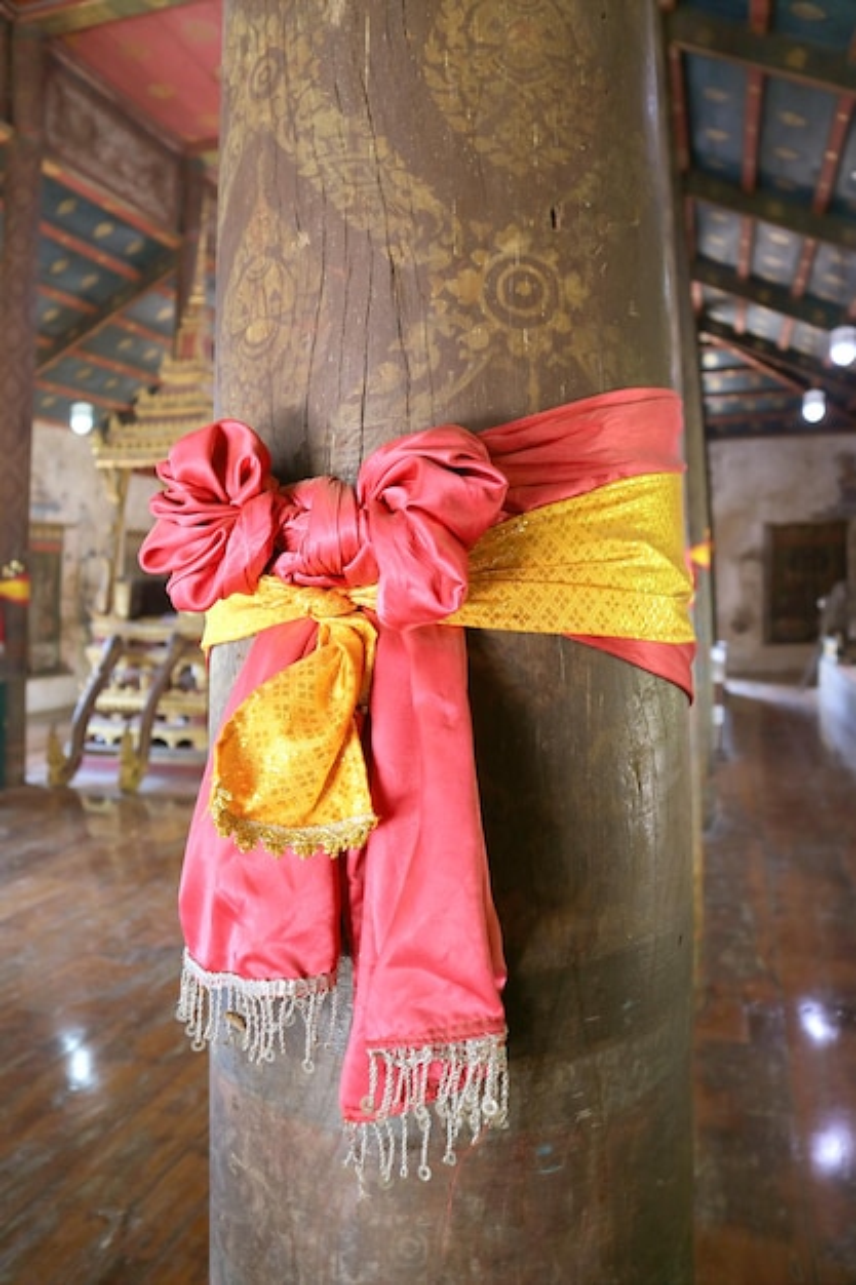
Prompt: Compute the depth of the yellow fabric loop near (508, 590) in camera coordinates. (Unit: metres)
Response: The yellow fabric loop near (508, 590) lies at roughly 1.2 metres from the camera.

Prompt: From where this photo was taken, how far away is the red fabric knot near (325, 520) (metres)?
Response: From where the picture was taken, the red fabric knot near (325, 520) is about 1.2 metres away.

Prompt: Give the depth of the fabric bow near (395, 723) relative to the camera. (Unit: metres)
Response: The scene depth at the fabric bow near (395, 723) is 1.2 metres.

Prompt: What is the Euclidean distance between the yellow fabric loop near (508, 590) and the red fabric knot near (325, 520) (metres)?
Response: The 3D distance between the yellow fabric loop near (508, 590) and the red fabric knot near (325, 520) comes to 0.2 metres.

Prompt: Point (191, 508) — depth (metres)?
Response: Looking through the camera, point (191, 508) is about 1.2 metres away.

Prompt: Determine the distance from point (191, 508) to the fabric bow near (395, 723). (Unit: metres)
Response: Between point (191, 508) and the fabric bow near (395, 723), the distance is 0.3 metres.

